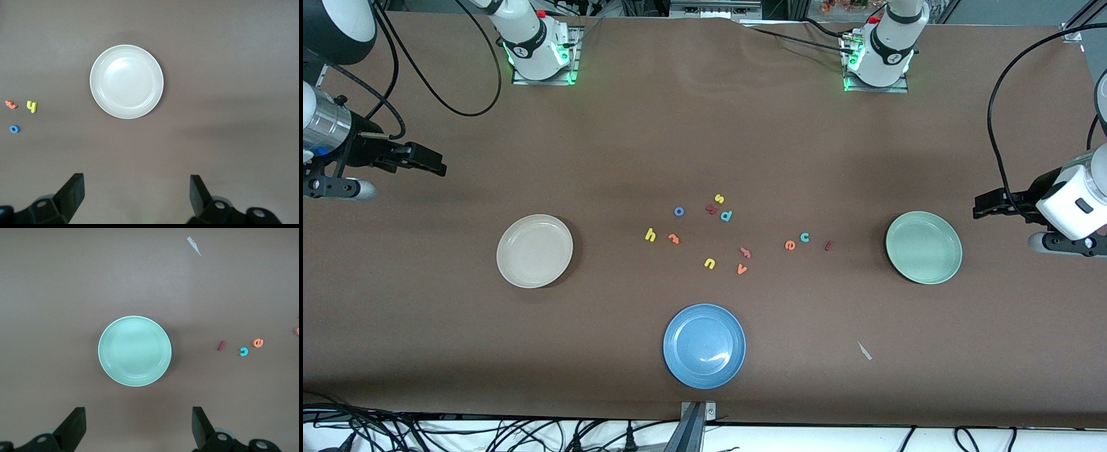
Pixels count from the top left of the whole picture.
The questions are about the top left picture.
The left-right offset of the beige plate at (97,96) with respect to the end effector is 13 cm left.
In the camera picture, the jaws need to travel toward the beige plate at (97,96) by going up.
